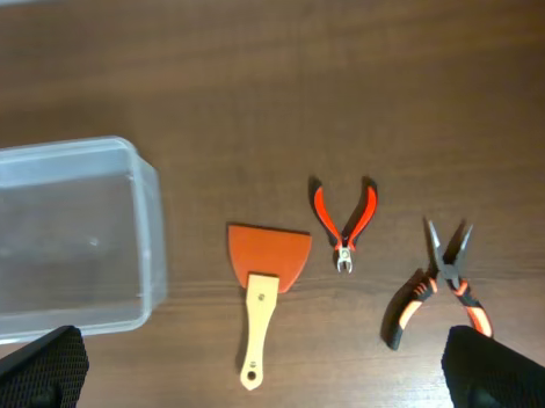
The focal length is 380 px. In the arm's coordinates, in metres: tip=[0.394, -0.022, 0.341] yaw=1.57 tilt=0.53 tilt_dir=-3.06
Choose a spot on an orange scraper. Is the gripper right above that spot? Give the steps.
Orange scraper: pixel (269, 250)
Where the gripper would land: (275, 266)
Gap right in the picture ≈ -0.006 m
Gap up in the picture ≈ 0.018 m
Picture right, in the arm's axes = (cos(yaw), sin(yaw)) = (cos(1.57), sin(1.57)) = (0.001, 1.000)
Picture up, in the arm's axes = (-sin(yaw), cos(yaw)) = (-1.000, 0.001)
Move = gap right * picture right + gap up * picture up = -0.006 * (0.001, 1.000) + 0.018 * (-1.000, 0.001) = (-0.018, -0.006) m
New position = tip + move = (0.394, -0.022) + (-0.018, -0.006) = (0.376, -0.028) m
Length of the move = sqrt((-0.018)^2 + (-0.006)^2) = 0.019 m
Lined up (within 0.02 m)? 0.019 < 0.02, so yes
